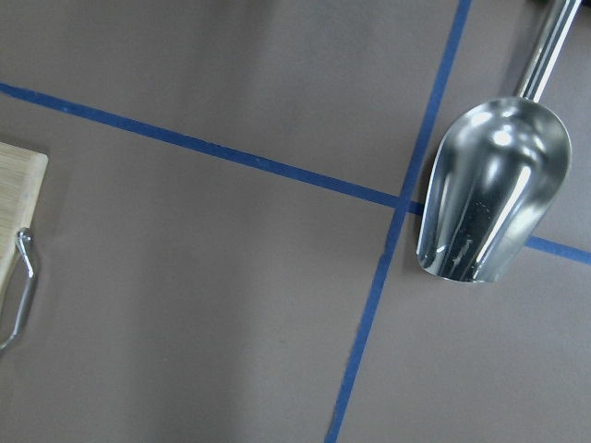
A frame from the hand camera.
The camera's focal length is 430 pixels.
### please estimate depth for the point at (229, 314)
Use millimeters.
357 mm

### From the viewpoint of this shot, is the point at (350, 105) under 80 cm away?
Yes

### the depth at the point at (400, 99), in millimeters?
353 mm

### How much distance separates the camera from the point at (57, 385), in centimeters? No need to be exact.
36 cm

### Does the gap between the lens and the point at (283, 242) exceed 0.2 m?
Yes

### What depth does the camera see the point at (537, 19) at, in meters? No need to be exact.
0.35 m

